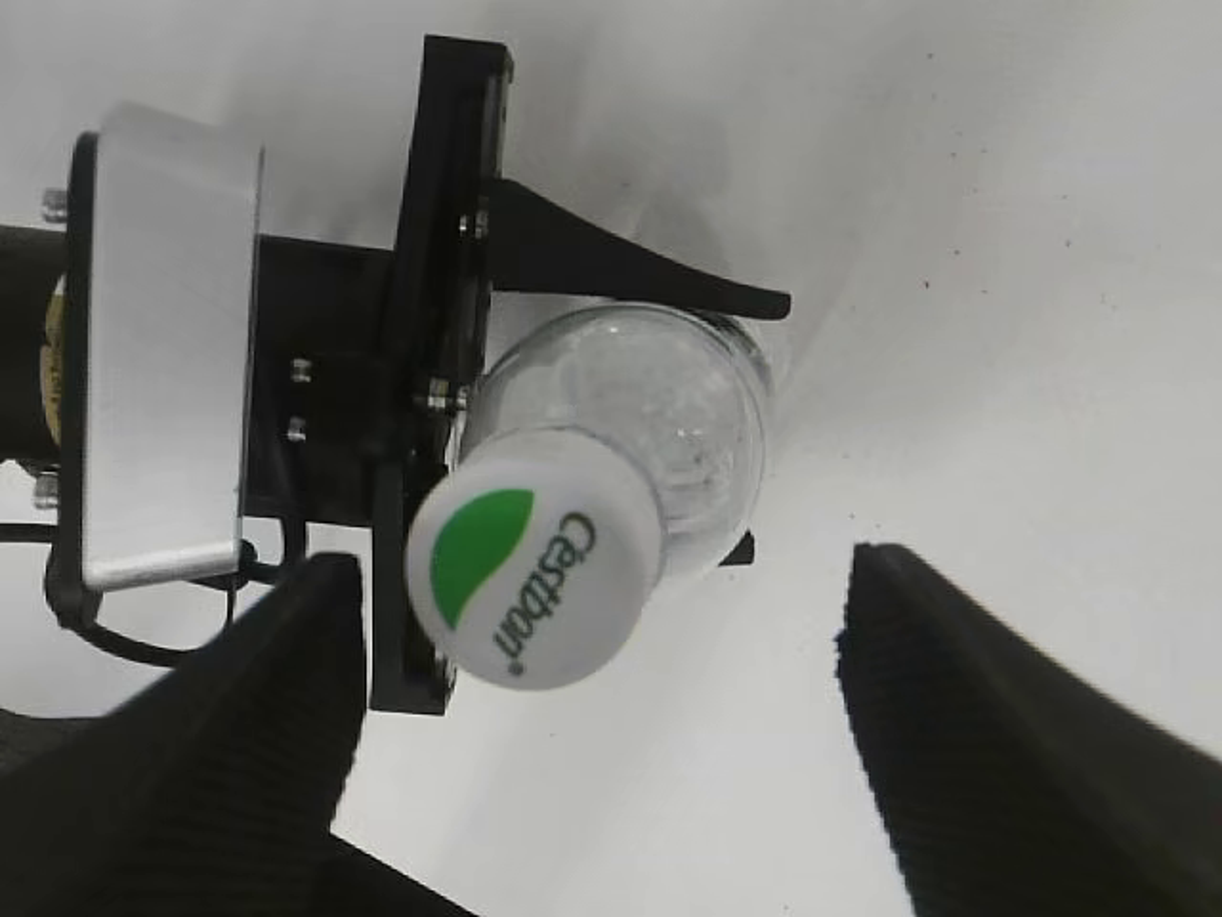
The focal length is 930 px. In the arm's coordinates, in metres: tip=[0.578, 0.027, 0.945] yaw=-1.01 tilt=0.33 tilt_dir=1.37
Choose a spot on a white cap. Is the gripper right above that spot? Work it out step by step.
White cap: at (537, 554)
Spot straight below the gripper: (606, 620)
Offset right in the image ≈ -0.008 m
Offset up in the image ≈ 0.010 m
Image right, in the arm's axes = (cos(yaw), sin(yaw)) = (cos(-1.01), sin(-1.01)) = (0.532, -0.847)
Image up, in the arm's axes = (-sin(yaw), cos(yaw)) = (0.847, 0.532)
Move = offset right × image right + offset up × image up = -0.008 × (0.532, -0.847) + 0.010 × (0.847, 0.532) = (0.004, 0.012) m
Goal = tip + move = (0.578, 0.027) + (0.004, 0.012) = (0.582, 0.039) m
Distance to move = √(0.004² + 0.012²) = 0.013 m
Lined up (within 0.02 m)? 0.013 < 0.02, so yes
